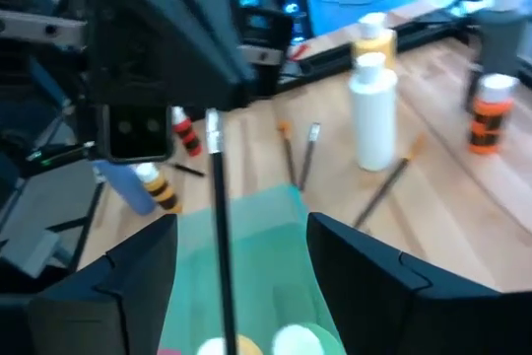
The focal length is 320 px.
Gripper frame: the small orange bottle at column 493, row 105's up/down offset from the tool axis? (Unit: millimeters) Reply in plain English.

Around 3 millimetres up, I think.

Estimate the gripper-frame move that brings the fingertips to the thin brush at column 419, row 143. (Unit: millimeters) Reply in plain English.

In the gripper's own frame, the offset from the fingertips to the thin brush at column 419, row 143 is 274 millimetres to the right, 62 millimetres down and 345 millimetres forward.

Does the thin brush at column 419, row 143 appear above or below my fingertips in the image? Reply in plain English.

In the image, the thin brush at column 419, row 143 is above the fingertips.

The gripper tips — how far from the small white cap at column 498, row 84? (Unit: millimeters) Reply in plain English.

400 millimetres, roughly.

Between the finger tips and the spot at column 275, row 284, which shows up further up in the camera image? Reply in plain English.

The finger tips are further up in the camera image.

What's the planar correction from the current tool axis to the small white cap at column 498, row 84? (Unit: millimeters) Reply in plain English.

It's 296 millimetres to the right and 26 millimetres up.

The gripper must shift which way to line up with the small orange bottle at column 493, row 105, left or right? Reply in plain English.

I'd say right.

